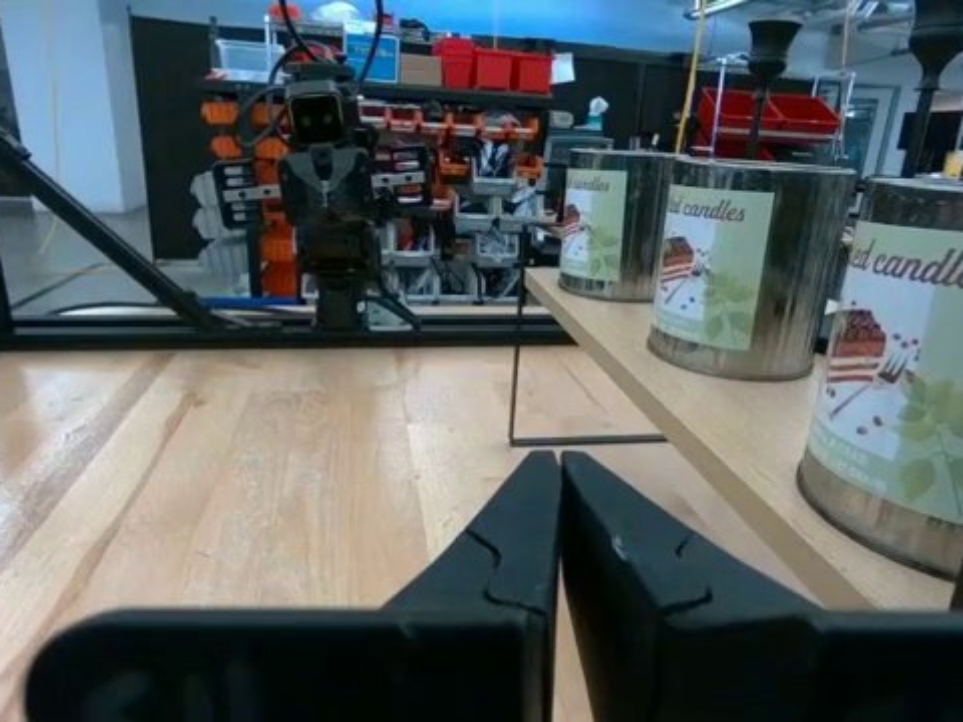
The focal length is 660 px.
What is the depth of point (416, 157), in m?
0.601
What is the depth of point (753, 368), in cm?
28.1
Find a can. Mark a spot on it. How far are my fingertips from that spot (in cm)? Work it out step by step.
Where the fingertips would meet: at (552, 477), depth ≈ 10.9 cm
Can: at (753, 229), depth ≈ 26.1 cm
Ahead = object depth − fingertip depth = 26.1 − 10.9 = 15.2 cm
Right of the fingertips ≈ 9.5 cm
Down from the fingertips ≈ -7.3 cm
Straight-line distance = √(ahead² + right² + down²) = √(15.2² + 9.5² + (-7.3)²) = 19.4 cm
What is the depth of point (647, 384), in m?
0.274
